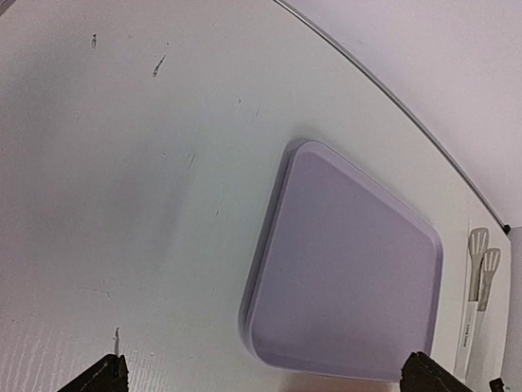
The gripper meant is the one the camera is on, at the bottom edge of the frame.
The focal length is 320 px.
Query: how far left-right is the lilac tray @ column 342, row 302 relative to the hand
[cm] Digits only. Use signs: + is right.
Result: 8.0
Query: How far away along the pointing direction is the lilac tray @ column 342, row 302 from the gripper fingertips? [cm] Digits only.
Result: 18.7
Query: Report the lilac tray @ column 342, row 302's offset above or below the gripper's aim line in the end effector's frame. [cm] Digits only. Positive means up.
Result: -13.3
